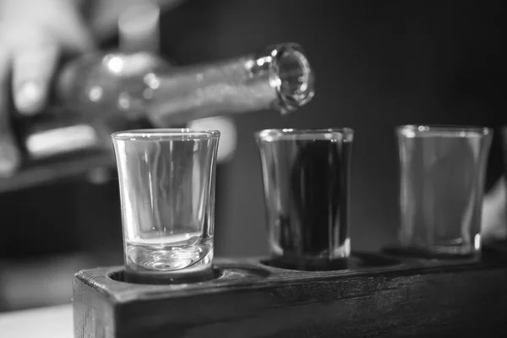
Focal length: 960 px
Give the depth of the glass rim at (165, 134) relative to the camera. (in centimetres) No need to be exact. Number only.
39
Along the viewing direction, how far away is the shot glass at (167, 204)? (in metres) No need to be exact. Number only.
0.39
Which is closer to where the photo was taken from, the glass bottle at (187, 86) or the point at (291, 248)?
point at (291, 248)
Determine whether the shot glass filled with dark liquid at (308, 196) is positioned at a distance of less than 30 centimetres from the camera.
No.
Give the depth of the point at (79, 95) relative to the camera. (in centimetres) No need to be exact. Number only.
63
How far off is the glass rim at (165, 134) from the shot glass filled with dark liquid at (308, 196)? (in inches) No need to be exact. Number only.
3
